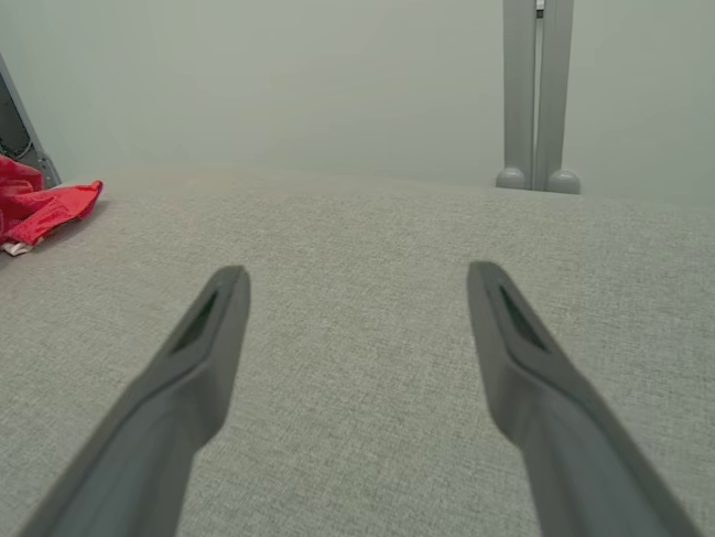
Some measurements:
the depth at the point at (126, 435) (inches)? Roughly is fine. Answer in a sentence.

Looking through the camera, the point at (126, 435) is about 3 in away.

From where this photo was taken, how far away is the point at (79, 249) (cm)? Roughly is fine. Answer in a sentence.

The distance from the camera to the point at (79, 249) is 42 cm.

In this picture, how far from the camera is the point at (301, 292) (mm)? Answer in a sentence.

Seen from the camera, the point at (301, 292) lies at a depth of 326 mm.

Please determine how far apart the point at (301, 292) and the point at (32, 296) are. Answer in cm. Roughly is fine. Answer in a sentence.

The 3D distance between the point at (301, 292) and the point at (32, 296) comes to 20 cm.

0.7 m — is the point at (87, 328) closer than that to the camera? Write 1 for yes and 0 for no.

1

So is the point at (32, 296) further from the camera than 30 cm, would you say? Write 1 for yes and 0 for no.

1

